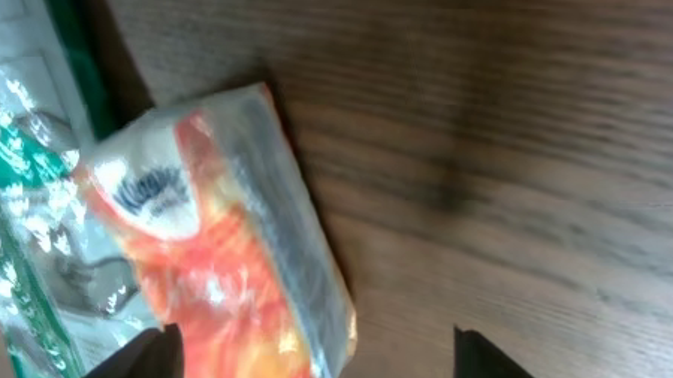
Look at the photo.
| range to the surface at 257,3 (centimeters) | 10.7 |
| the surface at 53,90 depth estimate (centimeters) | 12.9 |
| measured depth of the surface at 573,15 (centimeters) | 8.6 |
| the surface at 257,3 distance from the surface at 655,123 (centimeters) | 8.2 |
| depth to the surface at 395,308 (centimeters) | 13.1 |
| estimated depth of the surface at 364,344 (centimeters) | 14.2 |
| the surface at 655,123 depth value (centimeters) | 8.8 |
